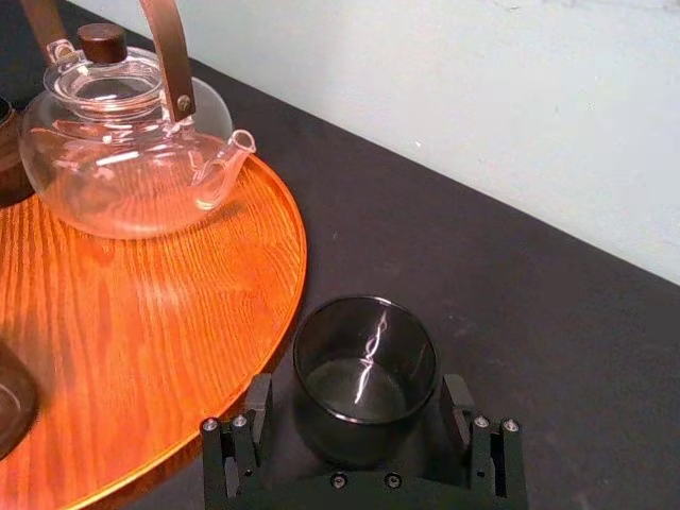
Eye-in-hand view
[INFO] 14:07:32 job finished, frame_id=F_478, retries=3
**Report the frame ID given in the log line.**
The frame ID is F_478.

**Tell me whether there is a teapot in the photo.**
Yes, there is a teapot in the photo.

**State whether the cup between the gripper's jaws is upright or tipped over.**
Upright

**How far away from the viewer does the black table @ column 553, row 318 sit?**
0.285 m

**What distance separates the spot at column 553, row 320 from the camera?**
0.284 m

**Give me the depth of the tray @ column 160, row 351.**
0.240 m

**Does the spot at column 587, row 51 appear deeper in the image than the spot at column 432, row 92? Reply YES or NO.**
NO

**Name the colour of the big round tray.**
Orange

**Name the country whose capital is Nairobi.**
Kenya

